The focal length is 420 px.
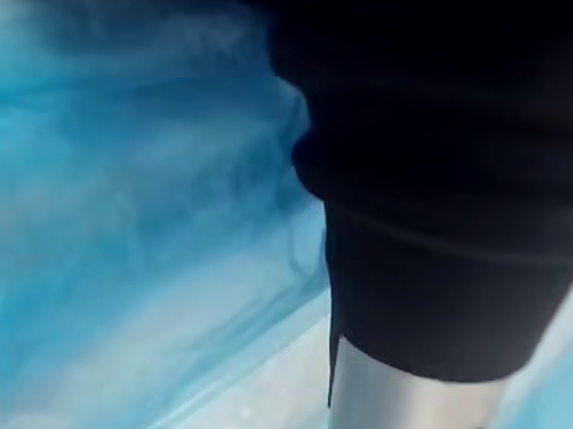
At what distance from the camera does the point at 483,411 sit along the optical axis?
7.7 centimetres

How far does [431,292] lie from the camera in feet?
0.216

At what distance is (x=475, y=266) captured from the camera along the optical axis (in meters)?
0.062

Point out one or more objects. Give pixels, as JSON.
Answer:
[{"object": "bag", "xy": [18, 219]}]

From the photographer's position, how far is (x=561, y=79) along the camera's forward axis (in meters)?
0.056

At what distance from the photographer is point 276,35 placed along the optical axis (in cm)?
6.6

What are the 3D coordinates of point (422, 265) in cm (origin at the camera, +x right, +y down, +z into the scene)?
(2.1, 0.8, 6.5)

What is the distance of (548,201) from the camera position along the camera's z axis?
0.060 m

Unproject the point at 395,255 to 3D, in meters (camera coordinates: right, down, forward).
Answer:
(0.018, 0.007, 0.067)

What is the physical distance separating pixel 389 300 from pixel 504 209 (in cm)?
2.3

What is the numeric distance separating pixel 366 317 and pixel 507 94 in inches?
1.64

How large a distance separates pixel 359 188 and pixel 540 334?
45 millimetres

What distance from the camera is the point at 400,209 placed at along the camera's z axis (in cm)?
6.3

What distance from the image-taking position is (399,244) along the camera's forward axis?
66mm
